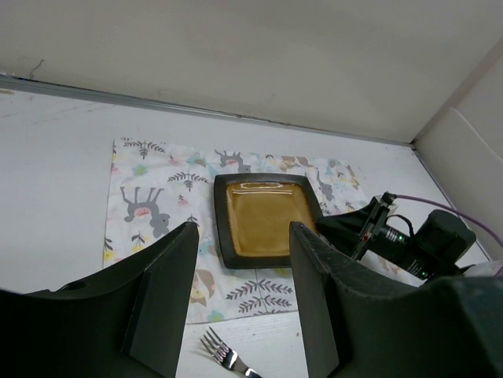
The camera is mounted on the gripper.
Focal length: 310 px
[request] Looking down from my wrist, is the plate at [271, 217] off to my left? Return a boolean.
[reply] false
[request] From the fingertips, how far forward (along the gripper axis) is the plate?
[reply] Around 24.5 centimetres forward.
